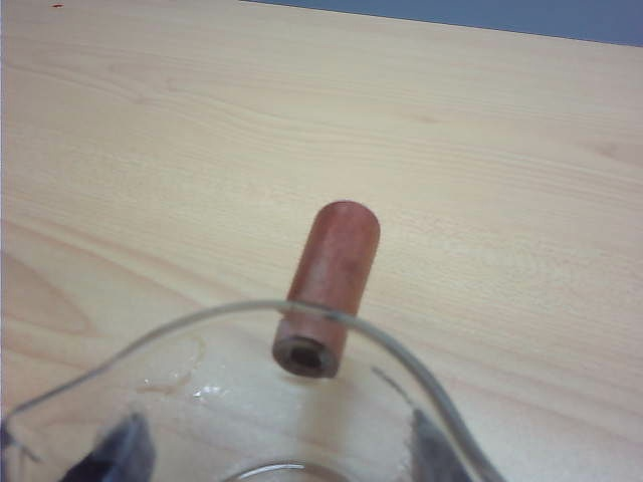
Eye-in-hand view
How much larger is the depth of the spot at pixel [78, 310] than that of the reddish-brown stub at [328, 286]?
roughly 2.0 in
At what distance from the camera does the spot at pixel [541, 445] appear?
roughly 4.7 in
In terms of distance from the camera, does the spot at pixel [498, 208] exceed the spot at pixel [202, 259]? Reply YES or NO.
YES
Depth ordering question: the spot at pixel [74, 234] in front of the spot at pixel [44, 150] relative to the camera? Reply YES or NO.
YES
